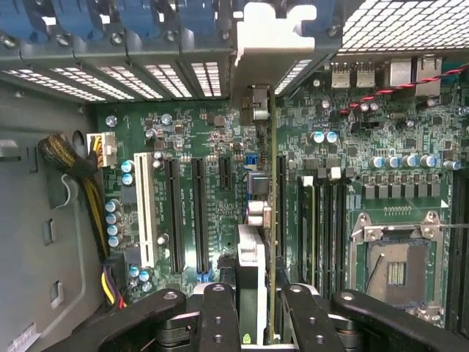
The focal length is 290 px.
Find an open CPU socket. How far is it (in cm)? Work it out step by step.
Location: (396, 267)
Endpoints: (350, 263), (442, 266)
Apparent size = √((442 - 350)² + (266 - 263)²) = 92 px
Actual size ≈ 7.7 cm
Distance = focal length · actual size / apparent size = 290 · 7.7 / 92 = 24.3 cm
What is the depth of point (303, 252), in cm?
22.5
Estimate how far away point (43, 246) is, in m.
0.162
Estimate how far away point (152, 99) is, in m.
0.209
